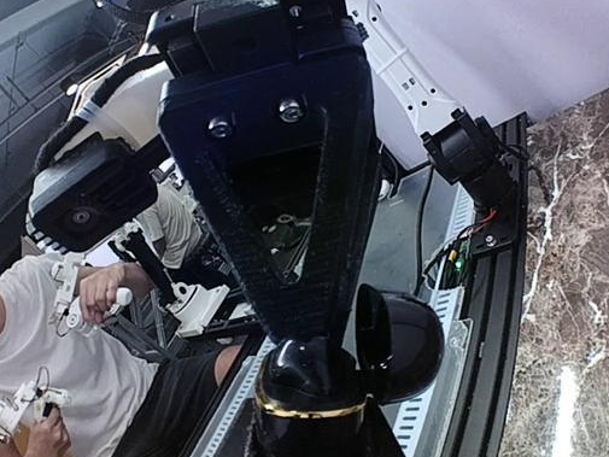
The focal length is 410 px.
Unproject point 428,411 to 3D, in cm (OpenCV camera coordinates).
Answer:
(12.6, 18.8, 38.3)

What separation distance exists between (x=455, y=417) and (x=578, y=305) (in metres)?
0.159

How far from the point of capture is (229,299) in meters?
1.026

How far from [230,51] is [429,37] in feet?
2.002

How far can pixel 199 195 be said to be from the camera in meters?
0.112

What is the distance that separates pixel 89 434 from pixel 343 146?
1.052 m

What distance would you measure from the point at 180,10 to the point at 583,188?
19.02 inches

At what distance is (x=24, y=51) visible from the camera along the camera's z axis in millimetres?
3403

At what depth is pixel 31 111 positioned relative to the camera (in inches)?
157.15

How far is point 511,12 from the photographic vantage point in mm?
519

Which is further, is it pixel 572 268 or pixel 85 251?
pixel 572 268

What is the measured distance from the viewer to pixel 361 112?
0.108 meters

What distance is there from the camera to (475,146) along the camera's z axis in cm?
45.6

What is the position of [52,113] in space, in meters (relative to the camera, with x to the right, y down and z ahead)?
(-3.109, -1.368, 4.298)

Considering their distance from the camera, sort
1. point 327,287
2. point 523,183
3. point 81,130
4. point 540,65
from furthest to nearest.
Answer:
point 540,65 → point 523,183 → point 81,130 → point 327,287

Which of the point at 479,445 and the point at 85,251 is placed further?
the point at 479,445

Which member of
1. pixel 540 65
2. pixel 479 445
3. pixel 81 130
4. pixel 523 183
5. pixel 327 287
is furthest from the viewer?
pixel 540 65

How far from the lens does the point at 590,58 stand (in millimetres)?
500

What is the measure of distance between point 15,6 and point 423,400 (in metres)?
3.757

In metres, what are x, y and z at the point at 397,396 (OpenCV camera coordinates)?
(0.021, 0.038, 0.087)

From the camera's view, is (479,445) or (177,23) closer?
(177,23)

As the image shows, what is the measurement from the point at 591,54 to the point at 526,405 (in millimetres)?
528

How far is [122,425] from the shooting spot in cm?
88.2
